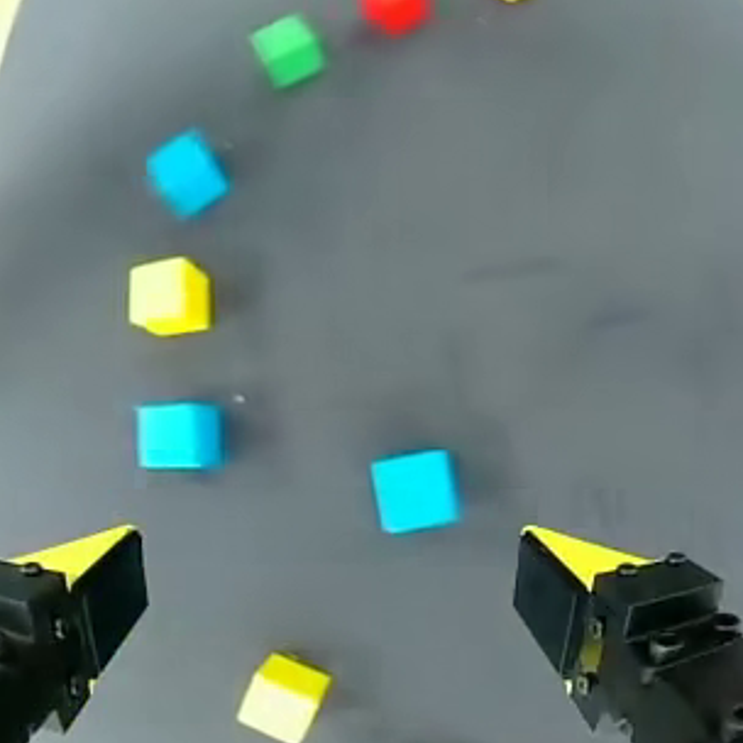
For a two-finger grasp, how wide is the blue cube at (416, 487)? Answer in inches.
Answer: 1.2 inches.
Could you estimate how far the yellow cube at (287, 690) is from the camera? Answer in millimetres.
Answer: 196 millimetres.
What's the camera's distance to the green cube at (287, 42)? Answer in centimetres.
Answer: 26.5 centimetres.
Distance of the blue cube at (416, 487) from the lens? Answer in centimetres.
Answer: 20.6 centimetres.
